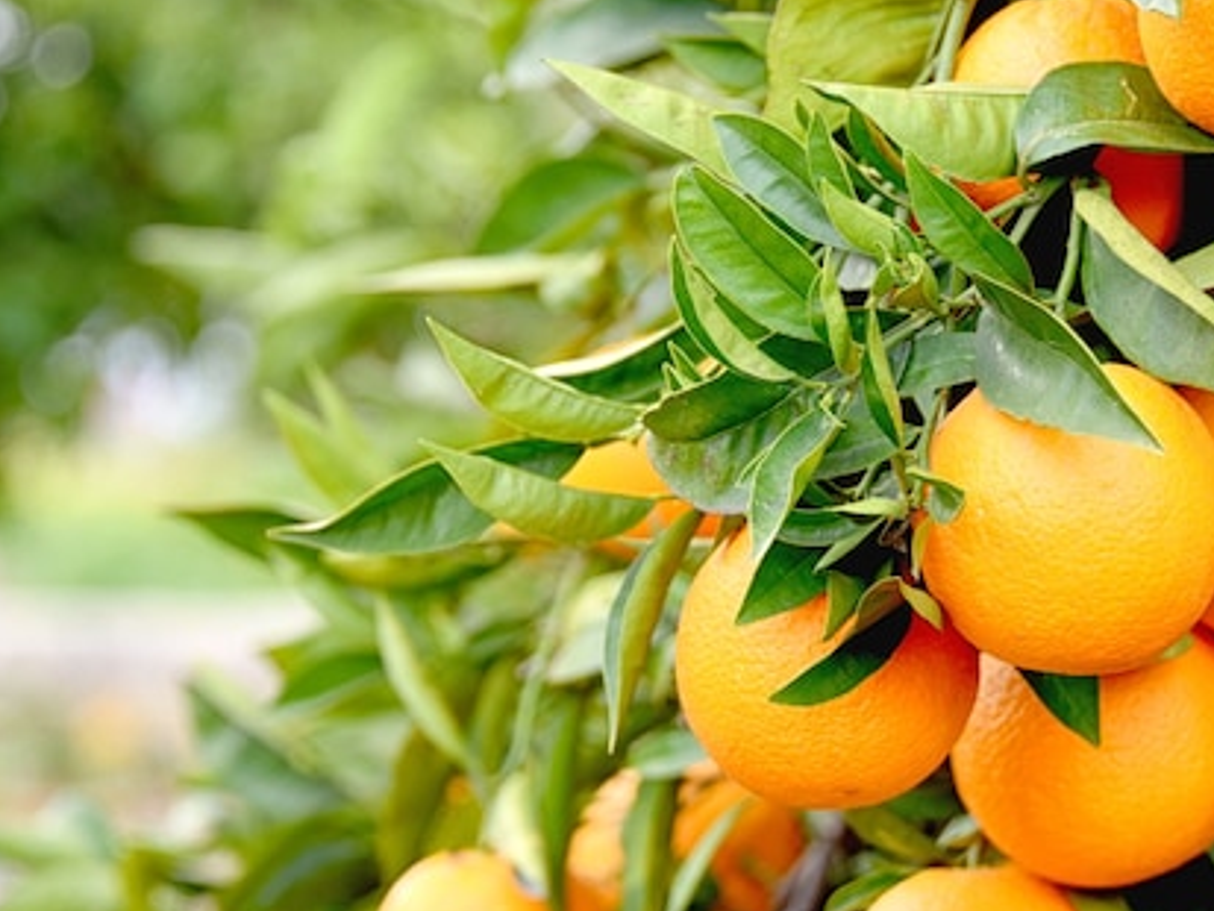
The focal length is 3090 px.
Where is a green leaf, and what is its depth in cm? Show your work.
Position in the image: (424, 506)
Edges: (277, 539), (580, 451)
Span in the image = √((580 − 277)² + (539 − 451)²) = 316 px
Physical span ≈ 8.6 cm
Depth = focal length × physical span ÷ span in the image = 3090 × 8.6 ÷ 316 = 84.1 cm
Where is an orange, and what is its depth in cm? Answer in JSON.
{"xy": [1077, 533], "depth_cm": 73.1}
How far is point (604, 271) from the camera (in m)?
1.051
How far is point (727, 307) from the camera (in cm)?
76.0
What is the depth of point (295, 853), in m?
1.105
